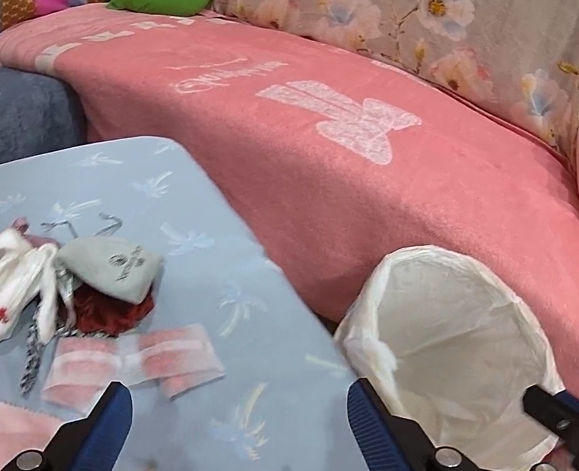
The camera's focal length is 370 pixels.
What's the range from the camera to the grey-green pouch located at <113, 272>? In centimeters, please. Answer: The grey-green pouch located at <113, 272> is at a depth of 22.3 cm.
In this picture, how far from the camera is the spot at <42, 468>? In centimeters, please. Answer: From the viewpoint of this photo, the spot at <42, 468> is 5.4 cm away.
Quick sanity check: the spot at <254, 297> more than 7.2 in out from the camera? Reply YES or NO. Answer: YES
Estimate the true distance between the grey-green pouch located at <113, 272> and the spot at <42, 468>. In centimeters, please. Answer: The vector from the grey-green pouch located at <113, 272> to the spot at <42, 468> has a length of 18.3 cm.
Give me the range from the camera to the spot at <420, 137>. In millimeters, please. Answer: In this image, the depth of the spot at <420, 137> is roughly 560 mm.
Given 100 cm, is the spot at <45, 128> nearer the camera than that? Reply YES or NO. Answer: YES
